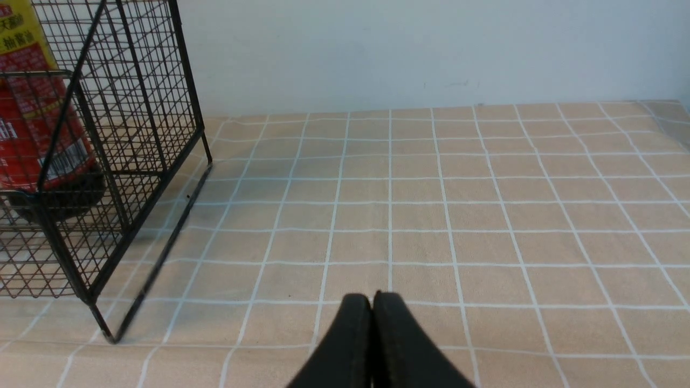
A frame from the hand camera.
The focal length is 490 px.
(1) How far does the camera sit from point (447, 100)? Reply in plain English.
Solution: From the lens, point (447, 100) is about 599mm away.
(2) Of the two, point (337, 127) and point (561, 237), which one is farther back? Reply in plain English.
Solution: Given point (337, 127) and point (561, 237), the farther one from the lens is point (337, 127).
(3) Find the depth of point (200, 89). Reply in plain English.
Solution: Relative to the camera, point (200, 89) sits at a depth of 596mm.
